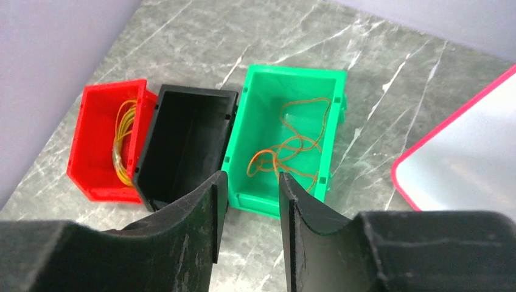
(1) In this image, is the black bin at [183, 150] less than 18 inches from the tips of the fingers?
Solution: Yes
